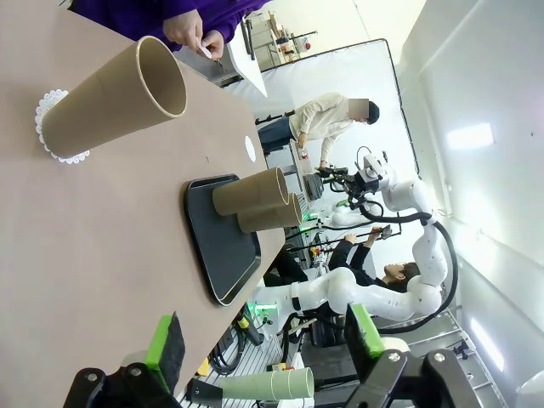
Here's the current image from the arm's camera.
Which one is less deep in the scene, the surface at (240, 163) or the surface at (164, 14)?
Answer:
surface at (164, 14)
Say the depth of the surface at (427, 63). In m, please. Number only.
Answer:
3.296
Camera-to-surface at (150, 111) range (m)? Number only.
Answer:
0.242
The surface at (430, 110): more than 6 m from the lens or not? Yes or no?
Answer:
No
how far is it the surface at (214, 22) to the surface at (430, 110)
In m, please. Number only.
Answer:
3.715
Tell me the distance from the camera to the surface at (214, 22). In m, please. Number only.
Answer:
0.725
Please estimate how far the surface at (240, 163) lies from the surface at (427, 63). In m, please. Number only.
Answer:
3.621
